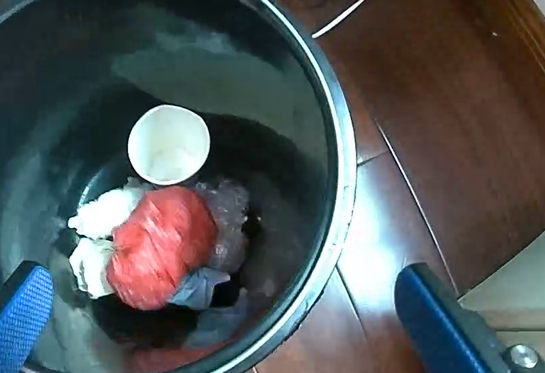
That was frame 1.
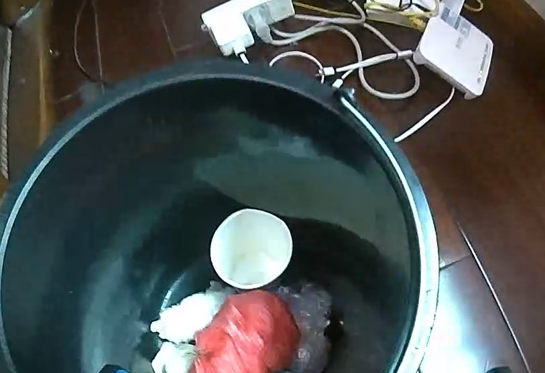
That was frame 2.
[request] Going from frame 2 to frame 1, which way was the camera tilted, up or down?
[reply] down
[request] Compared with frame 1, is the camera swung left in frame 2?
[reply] yes
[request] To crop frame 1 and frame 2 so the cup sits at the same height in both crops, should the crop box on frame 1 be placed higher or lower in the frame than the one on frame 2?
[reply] higher
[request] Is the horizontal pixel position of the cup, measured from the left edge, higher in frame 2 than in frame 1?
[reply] yes
